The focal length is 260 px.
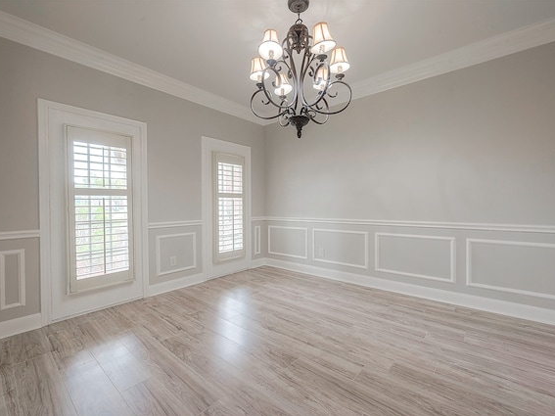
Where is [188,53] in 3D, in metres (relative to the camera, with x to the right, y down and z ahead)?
(-0.99, -1.73, 2.96)

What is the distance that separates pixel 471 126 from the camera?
9.52 feet

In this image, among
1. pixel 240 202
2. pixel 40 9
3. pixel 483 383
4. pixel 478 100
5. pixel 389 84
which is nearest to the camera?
pixel 483 383

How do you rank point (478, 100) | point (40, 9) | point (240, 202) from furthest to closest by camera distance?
1. point (240, 202)
2. point (478, 100)
3. point (40, 9)

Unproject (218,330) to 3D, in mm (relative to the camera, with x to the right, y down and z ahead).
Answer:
(-556, 1167, 2511)

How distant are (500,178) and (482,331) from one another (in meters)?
1.57

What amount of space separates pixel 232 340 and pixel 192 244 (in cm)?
189

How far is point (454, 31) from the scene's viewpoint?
2560mm

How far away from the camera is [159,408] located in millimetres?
1580

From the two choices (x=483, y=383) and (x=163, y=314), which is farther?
(x=163, y=314)

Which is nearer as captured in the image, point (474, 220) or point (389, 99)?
point (474, 220)

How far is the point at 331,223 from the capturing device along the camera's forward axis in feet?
13.5

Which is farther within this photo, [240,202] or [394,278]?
[240,202]

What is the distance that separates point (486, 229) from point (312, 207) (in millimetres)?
2305

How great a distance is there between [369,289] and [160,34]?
3892 mm

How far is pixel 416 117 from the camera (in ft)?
10.7

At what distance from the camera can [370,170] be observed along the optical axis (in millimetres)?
3662

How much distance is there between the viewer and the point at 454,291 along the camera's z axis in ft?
9.91

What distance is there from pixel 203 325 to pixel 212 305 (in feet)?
1.58

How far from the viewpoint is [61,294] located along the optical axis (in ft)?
9.05

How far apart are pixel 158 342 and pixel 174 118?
2804 mm

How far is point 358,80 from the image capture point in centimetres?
356

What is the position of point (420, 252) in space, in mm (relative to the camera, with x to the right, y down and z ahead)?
(1810, 556, 3261)
